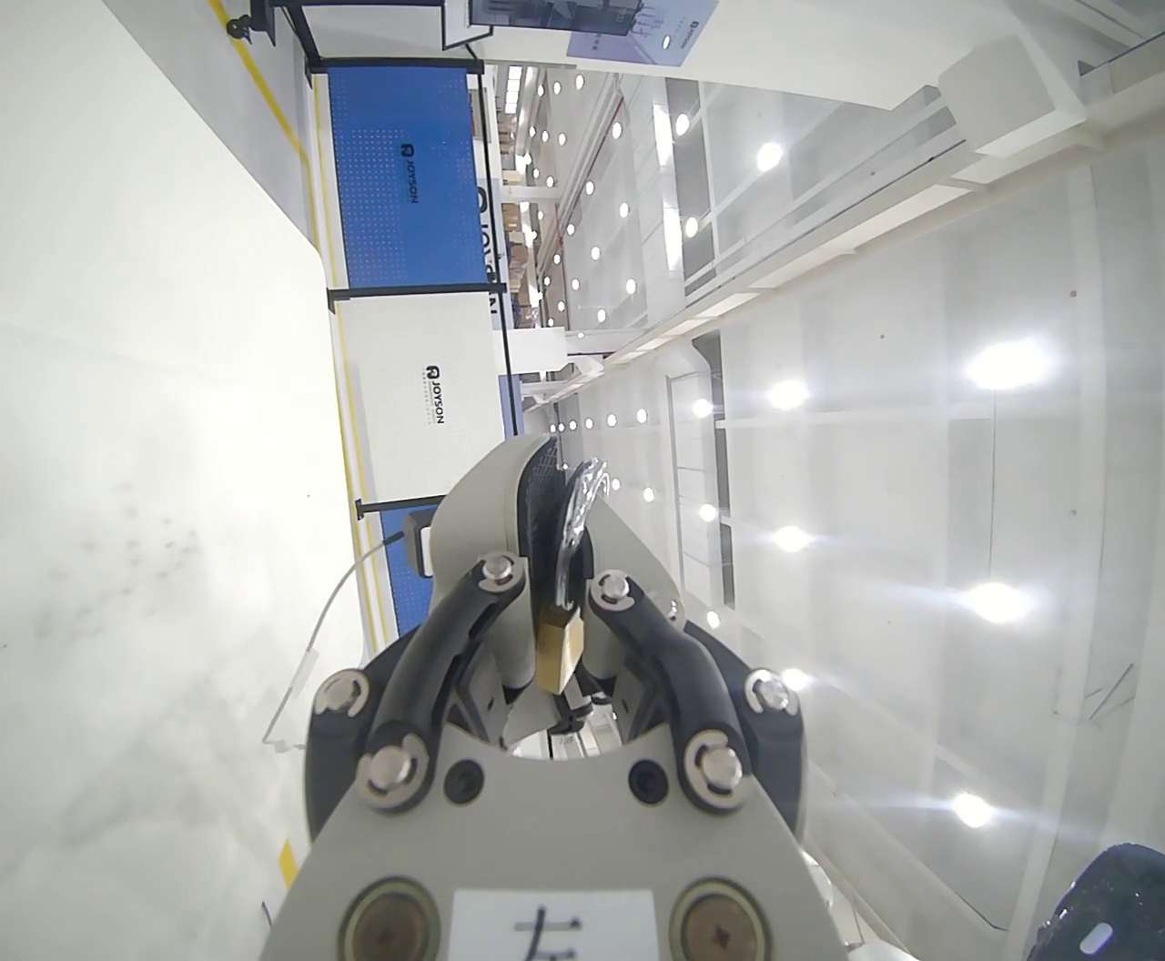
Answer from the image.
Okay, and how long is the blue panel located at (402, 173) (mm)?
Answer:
1385 millimeters
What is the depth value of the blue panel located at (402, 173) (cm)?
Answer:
268.0 centimeters
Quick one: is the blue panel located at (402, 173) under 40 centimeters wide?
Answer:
nope
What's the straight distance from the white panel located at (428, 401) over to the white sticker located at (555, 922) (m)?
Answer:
3.058 meters
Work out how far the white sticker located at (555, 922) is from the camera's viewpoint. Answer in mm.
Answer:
46 millimeters
